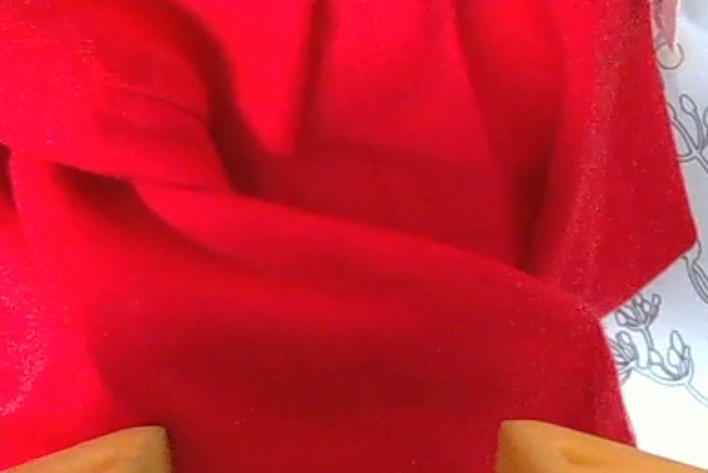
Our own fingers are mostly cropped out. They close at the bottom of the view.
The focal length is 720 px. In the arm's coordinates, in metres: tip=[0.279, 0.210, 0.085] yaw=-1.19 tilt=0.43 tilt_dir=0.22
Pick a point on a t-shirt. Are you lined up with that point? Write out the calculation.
T-shirt: pixel (323, 353)
Going straight down, the gripper lands at: (333, 438)
Offset right in the picture ≈ -0.001 m
Offset up in the picture ≈ 0.011 m
Picture right, in the arm's axes = (cos(yaw), sin(yaw)) = (cos(-1.19), sin(-1.19)) = (0.372, -0.928)
Picture up, in the arm's axes = (-sin(yaw), cos(yaw)) = (0.928, 0.372)
Move = offset right × picture right + offset up × picture up = -0.001 × (0.372, -0.928) + 0.011 × (0.928, 0.372) = (0.010, 0.005) m
New position = tip + move = (0.279, 0.210) + (0.010, 0.005) = (0.289, 0.215) m
Distance to move = √(0.010² + 0.005²) = 0.011 m
Lined up (within 0.02 m)? 0.011 < 0.02, so yes
